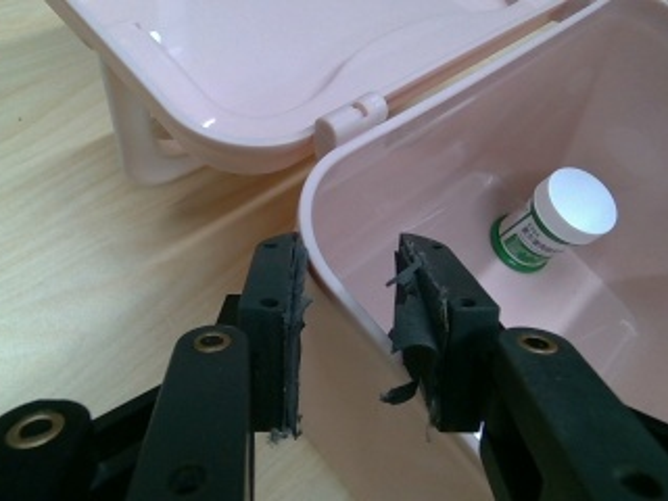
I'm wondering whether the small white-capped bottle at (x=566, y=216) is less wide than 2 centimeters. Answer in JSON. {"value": false}
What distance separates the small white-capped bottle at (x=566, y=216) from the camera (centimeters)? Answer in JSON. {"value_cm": 23}
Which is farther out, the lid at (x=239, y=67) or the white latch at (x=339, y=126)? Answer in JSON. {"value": "lid"}
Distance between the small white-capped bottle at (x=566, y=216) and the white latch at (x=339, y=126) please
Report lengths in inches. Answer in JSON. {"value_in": 7}
